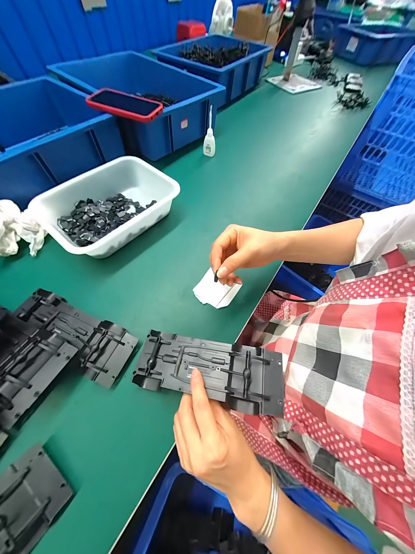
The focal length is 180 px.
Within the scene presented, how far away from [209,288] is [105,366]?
19.9cm

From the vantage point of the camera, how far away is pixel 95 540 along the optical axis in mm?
191

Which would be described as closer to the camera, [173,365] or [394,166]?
[173,365]

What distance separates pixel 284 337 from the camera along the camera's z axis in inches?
14.53

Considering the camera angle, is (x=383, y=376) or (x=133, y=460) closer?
(x=383, y=376)

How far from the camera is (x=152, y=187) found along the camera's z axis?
433 millimetres

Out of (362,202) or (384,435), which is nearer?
(384,435)

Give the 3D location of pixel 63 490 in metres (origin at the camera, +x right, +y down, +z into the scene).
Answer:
(-0.161, 0.239, 0.204)

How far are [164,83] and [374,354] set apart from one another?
1043 millimetres

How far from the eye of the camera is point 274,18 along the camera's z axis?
91.3cm

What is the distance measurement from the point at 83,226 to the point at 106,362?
0.932 feet

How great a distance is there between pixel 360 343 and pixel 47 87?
92.0 cm

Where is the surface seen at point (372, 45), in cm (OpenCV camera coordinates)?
(102.9, -143.6, 113.3)

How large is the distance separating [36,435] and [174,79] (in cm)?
101.9

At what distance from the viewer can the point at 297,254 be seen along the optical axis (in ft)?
1.003

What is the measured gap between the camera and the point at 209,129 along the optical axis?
1.656 feet

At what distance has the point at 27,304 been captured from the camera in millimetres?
291

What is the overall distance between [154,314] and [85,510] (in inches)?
8.93

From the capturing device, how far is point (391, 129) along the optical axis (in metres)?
0.850

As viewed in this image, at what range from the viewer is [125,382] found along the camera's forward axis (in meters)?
0.263

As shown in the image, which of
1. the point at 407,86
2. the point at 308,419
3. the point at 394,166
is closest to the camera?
the point at 308,419

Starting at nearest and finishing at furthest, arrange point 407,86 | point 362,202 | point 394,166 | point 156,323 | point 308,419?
point 308,419
point 156,323
point 407,86
point 394,166
point 362,202

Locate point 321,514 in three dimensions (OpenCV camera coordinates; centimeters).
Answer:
(20.6, 42.8, 32.8)
